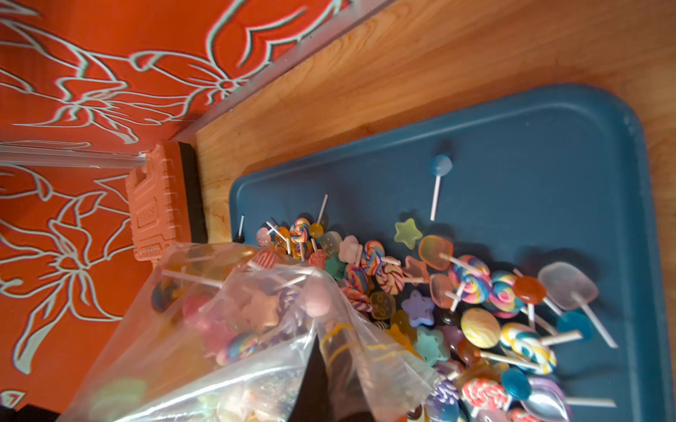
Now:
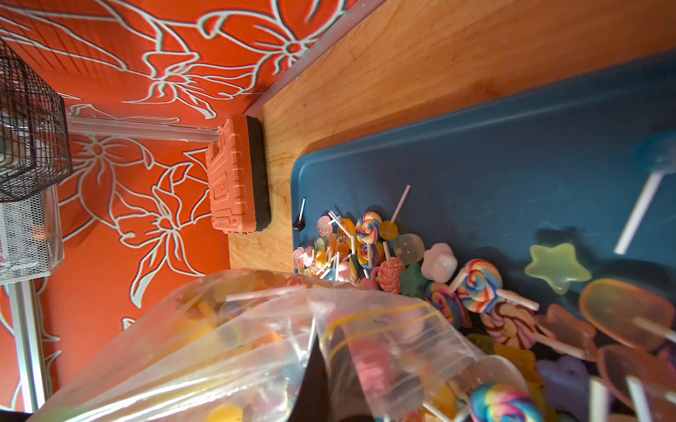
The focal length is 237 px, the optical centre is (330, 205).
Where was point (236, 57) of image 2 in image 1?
[168, 88]
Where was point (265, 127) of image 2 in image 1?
[199, 152]
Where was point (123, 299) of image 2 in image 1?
[5, 367]
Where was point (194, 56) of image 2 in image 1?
[121, 84]
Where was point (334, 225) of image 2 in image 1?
[272, 234]
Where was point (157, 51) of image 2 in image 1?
[77, 77]
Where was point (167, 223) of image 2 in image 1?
[71, 262]
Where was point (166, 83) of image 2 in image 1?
[81, 108]
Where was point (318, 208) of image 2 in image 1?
[257, 222]
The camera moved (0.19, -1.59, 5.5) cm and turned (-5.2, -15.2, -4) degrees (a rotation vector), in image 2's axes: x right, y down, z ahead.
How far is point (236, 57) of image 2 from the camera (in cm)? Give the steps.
Match in image 1: (168, 88)
Lens distortion: small, but non-square pixels can throw off triangulation
Depth by eye ≈ 34.4 cm
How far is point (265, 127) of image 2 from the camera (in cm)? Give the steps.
Match in image 1: (199, 152)
Lens distortion: small
Corrected for the turn = (199, 152) rotated by (5.2, 15.2, 4) degrees = (274, 129)
Disparity in x = 274 - 265 = 9 px, too small to triangulate
Depth by eye ≈ 41.7 cm
